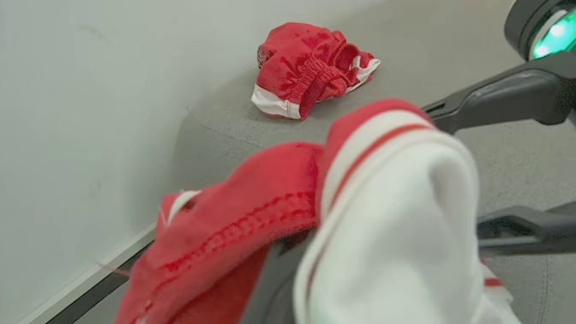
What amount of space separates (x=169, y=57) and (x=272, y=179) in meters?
0.696

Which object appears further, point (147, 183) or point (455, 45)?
point (147, 183)

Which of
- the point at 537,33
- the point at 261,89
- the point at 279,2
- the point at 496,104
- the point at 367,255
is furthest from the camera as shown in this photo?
the point at 279,2

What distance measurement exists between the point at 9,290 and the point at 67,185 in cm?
16.8

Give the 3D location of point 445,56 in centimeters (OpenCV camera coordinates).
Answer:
(24.9, -16.8, 64.3)

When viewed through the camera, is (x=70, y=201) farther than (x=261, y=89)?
Yes

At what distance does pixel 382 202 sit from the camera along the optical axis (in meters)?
0.071

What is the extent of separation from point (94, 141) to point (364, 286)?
676mm

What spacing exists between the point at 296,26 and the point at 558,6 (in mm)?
482

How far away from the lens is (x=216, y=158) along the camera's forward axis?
58.9 cm

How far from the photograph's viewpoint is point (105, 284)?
762 millimetres

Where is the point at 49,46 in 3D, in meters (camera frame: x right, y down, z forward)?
(-0.313, -0.152, 0.569)

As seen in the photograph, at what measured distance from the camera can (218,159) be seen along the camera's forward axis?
0.589m

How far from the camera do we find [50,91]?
58.9 cm

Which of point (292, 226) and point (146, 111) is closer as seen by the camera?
point (292, 226)

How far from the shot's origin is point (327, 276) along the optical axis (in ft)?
0.223

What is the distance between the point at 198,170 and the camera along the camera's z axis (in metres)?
0.619

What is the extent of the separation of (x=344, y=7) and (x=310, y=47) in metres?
0.669

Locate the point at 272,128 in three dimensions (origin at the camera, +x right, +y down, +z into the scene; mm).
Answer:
(-20, -45, 563)

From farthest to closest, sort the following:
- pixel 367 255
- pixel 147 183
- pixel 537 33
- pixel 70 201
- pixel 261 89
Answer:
pixel 147 183 > pixel 70 201 > pixel 261 89 > pixel 537 33 > pixel 367 255

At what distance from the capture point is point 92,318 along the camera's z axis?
0.737 metres

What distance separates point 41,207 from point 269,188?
649 millimetres

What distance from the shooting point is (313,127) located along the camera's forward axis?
0.548 meters
